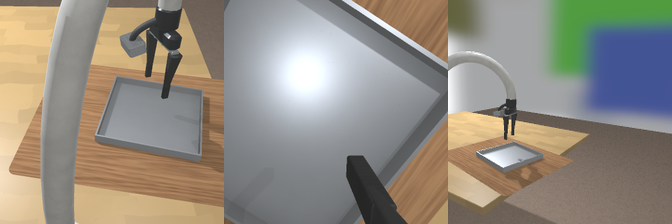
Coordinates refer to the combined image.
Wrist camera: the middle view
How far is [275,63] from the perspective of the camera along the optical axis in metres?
0.19

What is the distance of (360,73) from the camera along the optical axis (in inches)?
7.89

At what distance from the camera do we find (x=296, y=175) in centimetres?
21.7

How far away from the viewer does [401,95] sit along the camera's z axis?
21.1 cm

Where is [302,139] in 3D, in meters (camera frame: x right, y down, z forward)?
(-0.037, 0.029, 0.208)

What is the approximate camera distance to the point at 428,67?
0.21 metres

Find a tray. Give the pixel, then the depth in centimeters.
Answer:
(296, 104), 19.9 centimeters

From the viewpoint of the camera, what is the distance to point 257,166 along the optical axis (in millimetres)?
209

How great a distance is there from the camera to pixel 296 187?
0.22 meters

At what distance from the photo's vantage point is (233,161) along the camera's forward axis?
0.670ft
